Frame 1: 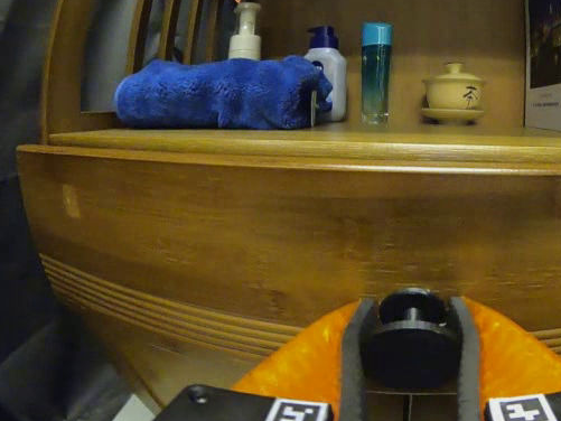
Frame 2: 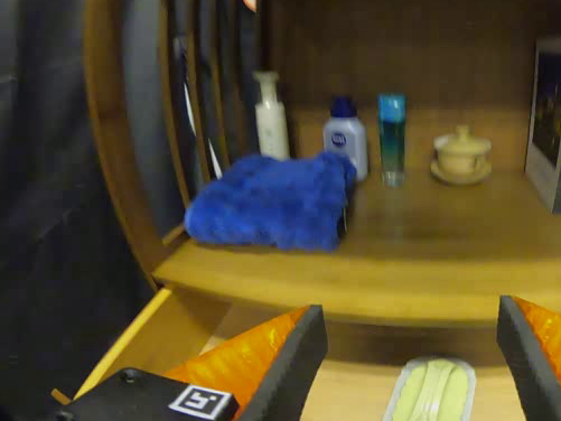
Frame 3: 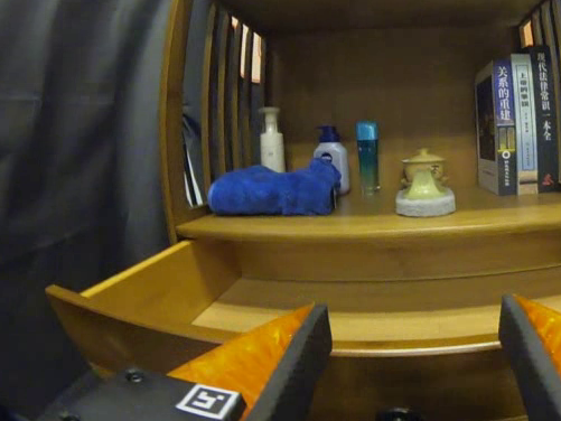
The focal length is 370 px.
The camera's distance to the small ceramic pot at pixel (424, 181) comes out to 0.44 m.
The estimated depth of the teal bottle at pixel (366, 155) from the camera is 0.66 m.
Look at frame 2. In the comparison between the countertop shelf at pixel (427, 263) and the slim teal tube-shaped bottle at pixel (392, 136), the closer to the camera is the countertop shelf.
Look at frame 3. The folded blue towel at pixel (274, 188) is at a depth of 0.49 m.
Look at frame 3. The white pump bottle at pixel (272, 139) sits 0.70 m from the camera.
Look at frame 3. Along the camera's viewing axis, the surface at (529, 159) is 0.47 m out.
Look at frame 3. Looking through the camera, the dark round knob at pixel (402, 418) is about 0.19 m away.
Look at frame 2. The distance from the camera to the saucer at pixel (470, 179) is 0.47 m.
